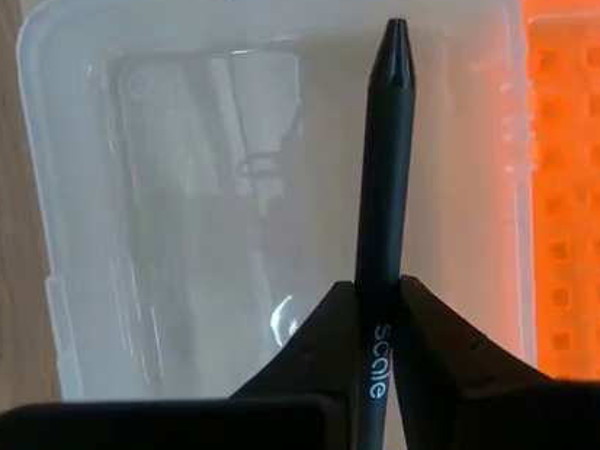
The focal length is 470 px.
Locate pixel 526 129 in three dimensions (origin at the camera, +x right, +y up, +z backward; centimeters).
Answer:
(7.6, 3.2, -15.2)

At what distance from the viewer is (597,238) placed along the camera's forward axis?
0.16 m

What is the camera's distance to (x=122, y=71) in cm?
15.5

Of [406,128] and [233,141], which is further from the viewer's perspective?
[233,141]

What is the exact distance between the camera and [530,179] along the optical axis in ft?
0.52

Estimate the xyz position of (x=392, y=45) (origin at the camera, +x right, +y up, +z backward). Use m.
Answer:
(0.018, 0.034, -0.087)

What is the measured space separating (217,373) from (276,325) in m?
0.03

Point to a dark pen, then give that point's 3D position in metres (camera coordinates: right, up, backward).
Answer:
(382, 217), at (0.017, 0.002, -0.093)

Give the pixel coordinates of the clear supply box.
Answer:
[144, 173]

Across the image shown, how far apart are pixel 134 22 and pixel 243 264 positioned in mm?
87

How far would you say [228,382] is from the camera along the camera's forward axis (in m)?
0.17

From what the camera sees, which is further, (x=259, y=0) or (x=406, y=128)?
(x=259, y=0)

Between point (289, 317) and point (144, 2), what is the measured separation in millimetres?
115

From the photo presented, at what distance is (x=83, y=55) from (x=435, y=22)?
0.381ft

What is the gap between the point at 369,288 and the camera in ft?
0.31

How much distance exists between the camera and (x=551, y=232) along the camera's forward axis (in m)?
0.16

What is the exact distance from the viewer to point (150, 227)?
6.38 inches

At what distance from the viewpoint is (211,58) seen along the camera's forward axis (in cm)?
15.4
